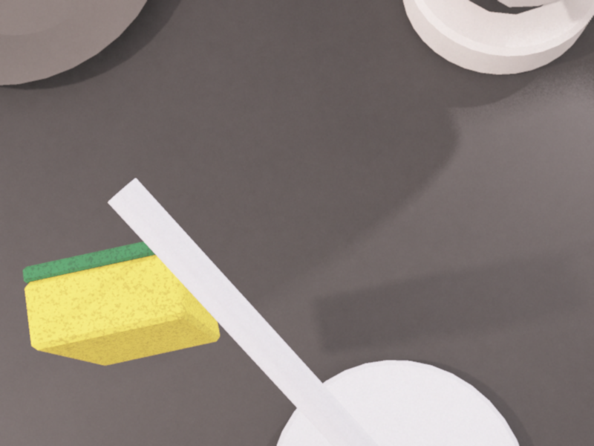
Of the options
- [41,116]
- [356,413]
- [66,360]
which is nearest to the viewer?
[356,413]

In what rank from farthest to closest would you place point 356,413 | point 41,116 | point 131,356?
point 41,116 → point 356,413 → point 131,356

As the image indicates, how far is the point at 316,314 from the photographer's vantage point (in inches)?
18.99

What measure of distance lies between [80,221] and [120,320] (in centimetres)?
24.5

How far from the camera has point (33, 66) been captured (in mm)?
517

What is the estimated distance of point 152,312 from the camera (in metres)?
0.277

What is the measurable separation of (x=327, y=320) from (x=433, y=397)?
0.083m

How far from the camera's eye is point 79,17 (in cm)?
53.7

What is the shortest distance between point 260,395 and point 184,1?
288mm

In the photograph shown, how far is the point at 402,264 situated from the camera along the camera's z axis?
0.488 meters

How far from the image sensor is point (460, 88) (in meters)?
0.518

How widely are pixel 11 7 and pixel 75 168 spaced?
0.135 meters

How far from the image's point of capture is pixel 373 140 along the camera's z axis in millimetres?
511

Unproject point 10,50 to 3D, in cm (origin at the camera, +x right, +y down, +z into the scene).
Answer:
(-20.4, -12.3, 52.9)

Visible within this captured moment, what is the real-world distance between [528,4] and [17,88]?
13.86 inches

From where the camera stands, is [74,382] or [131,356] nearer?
[131,356]

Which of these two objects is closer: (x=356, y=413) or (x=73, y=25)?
(x=356, y=413)

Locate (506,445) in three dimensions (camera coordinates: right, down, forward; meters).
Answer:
(0.126, 0.133, 0.444)

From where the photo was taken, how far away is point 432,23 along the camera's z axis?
497 millimetres

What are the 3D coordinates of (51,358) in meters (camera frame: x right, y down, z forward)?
(-0.160, 0.088, 0.482)

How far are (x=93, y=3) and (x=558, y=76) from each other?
33.7 cm

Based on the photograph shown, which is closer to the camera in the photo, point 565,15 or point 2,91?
point 565,15

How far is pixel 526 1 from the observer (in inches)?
17.34
